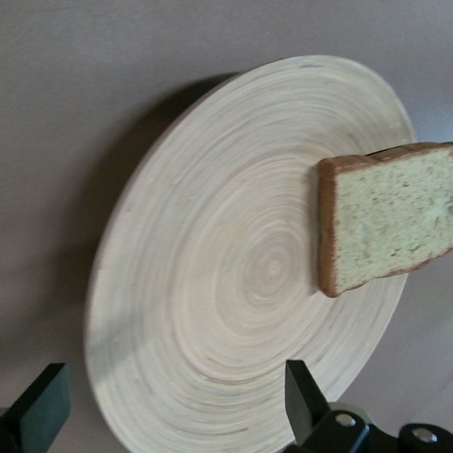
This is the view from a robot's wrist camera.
Given the bread and the plate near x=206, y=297, the closer one to the gripper is the plate.
